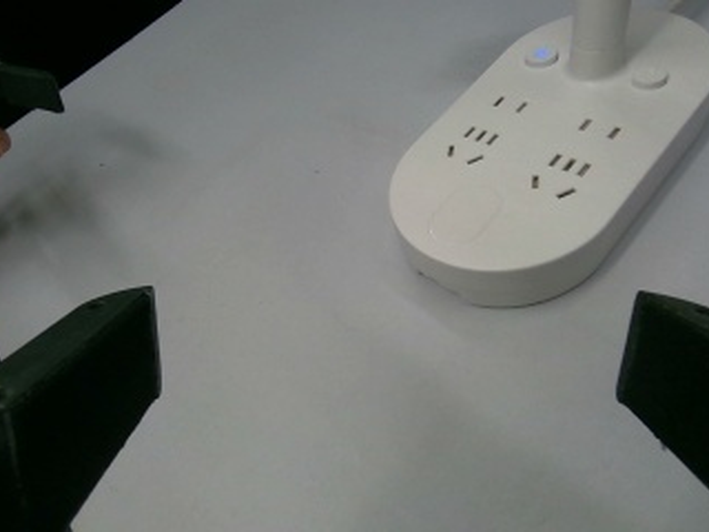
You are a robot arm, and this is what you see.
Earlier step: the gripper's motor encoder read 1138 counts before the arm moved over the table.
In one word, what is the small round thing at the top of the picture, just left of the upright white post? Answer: button
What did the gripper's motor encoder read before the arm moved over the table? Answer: 1138 counts
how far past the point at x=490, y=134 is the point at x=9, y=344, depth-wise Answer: about 6.4 cm
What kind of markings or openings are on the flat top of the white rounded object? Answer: small dark socket slots
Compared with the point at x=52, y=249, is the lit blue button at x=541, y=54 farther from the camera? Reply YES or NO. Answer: NO
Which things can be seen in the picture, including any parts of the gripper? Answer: white power strip, pale tabletop, dark gripper fingers
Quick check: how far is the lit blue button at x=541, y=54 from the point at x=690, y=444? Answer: about 22.1 cm
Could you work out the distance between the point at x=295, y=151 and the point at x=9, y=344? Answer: about 21.8 cm
